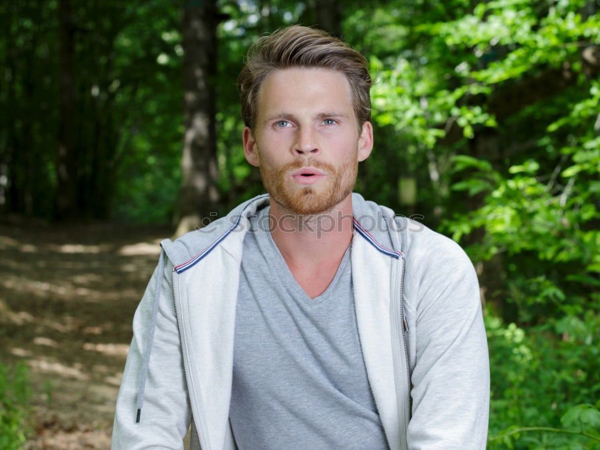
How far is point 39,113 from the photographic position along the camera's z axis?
2011 cm

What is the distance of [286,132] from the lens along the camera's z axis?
2106mm

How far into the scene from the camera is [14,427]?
438cm

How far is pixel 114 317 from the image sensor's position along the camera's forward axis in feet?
29.2

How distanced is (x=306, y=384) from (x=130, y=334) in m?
6.68

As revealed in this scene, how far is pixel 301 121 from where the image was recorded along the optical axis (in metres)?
2.07

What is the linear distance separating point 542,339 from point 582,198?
99 centimetres

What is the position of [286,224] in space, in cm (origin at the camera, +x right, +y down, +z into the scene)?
(-5, 0, 215)

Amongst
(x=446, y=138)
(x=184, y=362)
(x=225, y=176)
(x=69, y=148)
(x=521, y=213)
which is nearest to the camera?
(x=184, y=362)

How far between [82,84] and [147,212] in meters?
13.0

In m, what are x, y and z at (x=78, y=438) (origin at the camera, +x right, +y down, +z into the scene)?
(-1.63, 1.56, 4.72)

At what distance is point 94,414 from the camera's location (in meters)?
5.24

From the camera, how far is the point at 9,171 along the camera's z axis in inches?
815

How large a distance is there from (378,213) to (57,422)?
12.4ft

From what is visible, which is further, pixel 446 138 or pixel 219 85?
pixel 219 85

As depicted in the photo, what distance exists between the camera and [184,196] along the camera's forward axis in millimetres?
11892

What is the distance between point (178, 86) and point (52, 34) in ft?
32.1

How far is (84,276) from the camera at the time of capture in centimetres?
1132

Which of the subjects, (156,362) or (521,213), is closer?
(156,362)

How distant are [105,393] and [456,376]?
477 cm

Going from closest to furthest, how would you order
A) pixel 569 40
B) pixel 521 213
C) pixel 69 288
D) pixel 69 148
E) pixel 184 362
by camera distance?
1. pixel 184 362
2. pixel 521 213
3. pixel 569 40
4. pixel 69 288
5. pixel 69 148

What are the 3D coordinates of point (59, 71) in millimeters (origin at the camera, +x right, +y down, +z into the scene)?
(-6735, -4292, 18055)

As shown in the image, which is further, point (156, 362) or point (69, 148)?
point (69, 148)
